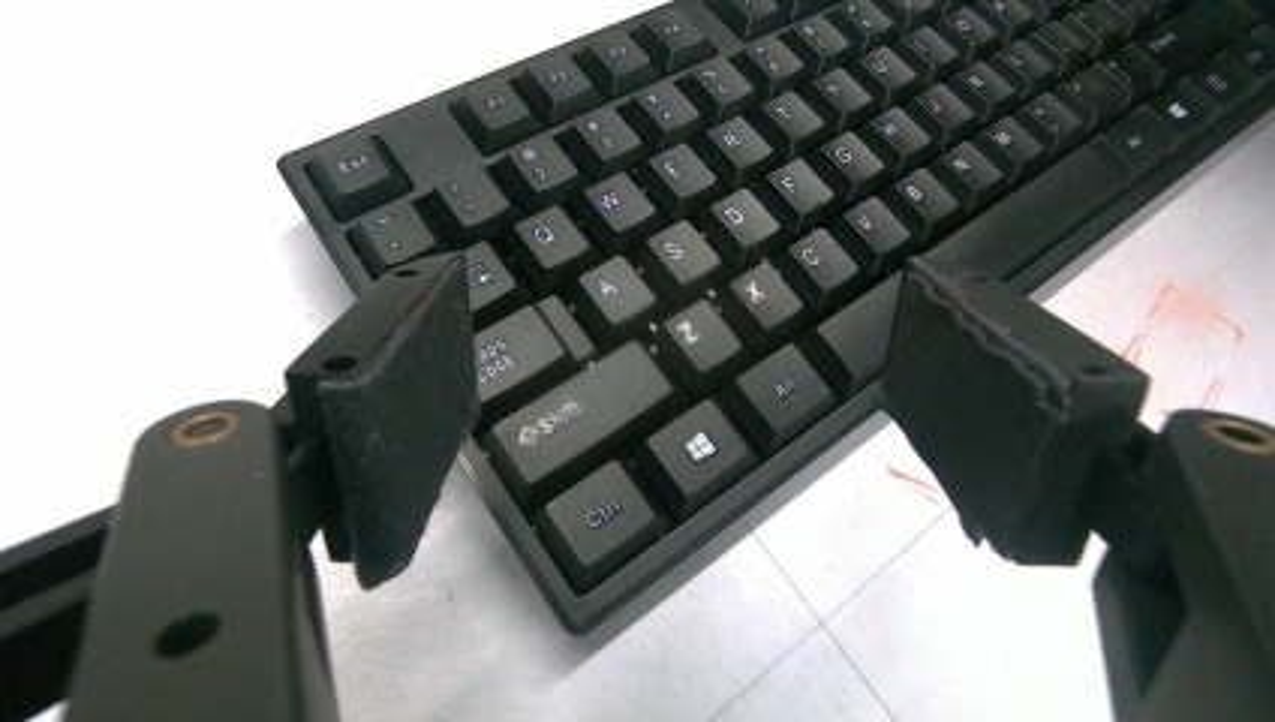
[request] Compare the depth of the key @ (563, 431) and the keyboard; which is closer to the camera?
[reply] key
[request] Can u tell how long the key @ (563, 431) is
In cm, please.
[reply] 3.8
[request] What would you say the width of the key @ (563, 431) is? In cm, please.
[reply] 1.7
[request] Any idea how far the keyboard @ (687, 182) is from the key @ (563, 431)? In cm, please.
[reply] 7.0
